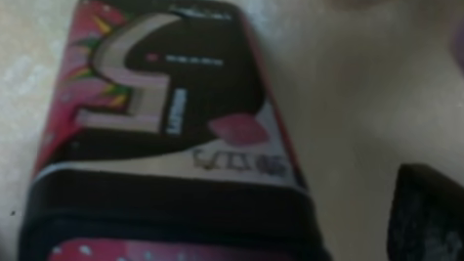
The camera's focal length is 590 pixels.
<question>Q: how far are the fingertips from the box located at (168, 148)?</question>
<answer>0.035 m</answer>
